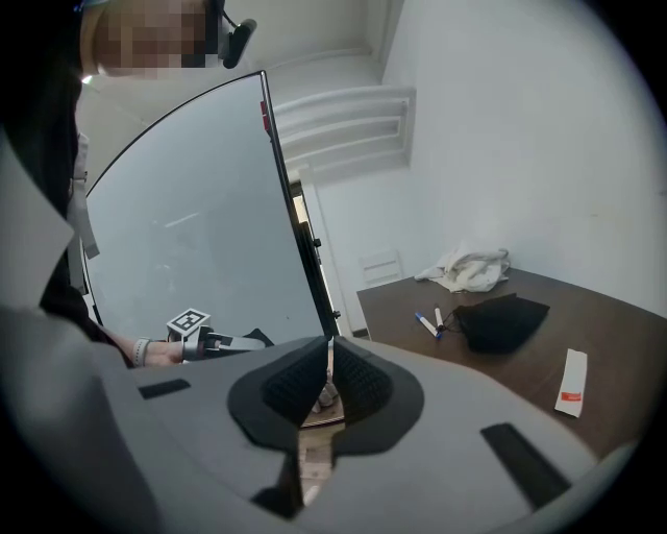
pixel (265, 226) vs pixel (435, 243) nearer - Pixel (265, 226).
pixel (233, 222) distance from pixel (450, 141) - 1.22 m.
depth at pixel (356, 265) - 1.47 m.
more remote of pixel (387, 156) and pixel (233, 222) - Pixel (387, 156).
pixel (450, 141) vs pixel (330, 229) nearer - Pixel (450, 141).
Distance (pixel (265, 226), pixel (435, 243)) - 1.41 m.
range pixel (330, 229) to pixel (356, 265) - 0.41 m.
